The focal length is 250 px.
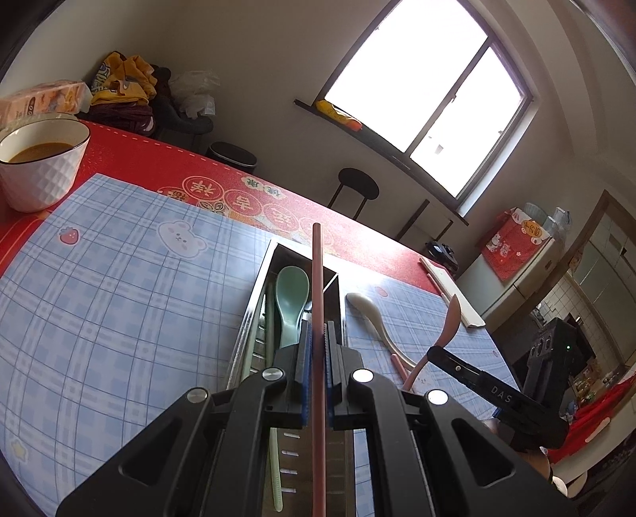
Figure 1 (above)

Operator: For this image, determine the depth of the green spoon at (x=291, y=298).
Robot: 24.9 centimetres.
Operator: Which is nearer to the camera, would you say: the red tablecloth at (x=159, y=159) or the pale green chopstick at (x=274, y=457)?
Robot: The pale green chopstick.
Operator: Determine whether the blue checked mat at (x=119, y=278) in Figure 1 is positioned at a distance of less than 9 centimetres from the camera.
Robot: No.
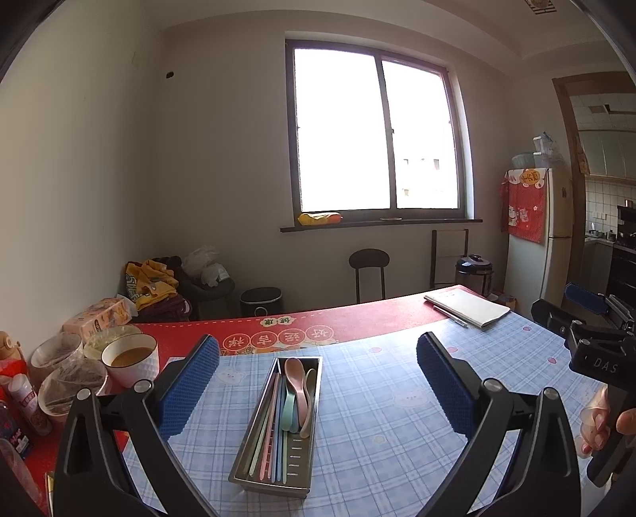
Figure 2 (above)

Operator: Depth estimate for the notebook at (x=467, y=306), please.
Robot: 65.2 centimetres.
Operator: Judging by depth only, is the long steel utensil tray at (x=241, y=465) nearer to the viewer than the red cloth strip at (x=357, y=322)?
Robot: Yes.
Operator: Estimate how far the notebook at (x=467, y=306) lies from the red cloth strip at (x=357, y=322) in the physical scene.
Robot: 35.7 centimetres.
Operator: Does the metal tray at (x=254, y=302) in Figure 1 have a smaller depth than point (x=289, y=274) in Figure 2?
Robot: Yes.
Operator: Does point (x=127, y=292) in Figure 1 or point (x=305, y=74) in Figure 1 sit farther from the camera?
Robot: Point (x=305, y=74) in Figure 1.
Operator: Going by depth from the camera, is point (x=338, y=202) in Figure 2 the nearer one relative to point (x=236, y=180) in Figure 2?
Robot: No.
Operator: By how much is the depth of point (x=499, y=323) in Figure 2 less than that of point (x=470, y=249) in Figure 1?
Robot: 132.1 centimetres.
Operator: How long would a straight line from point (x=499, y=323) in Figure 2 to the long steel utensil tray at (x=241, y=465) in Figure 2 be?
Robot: 69.1 centimetres.
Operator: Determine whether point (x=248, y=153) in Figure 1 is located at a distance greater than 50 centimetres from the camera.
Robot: Yes.
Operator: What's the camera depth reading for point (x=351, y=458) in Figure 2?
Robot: 25.7 centimetres.
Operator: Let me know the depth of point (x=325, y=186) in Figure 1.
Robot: 128.5 centimetres.
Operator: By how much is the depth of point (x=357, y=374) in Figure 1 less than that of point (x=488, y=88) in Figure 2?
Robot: 129.7 centimetres.
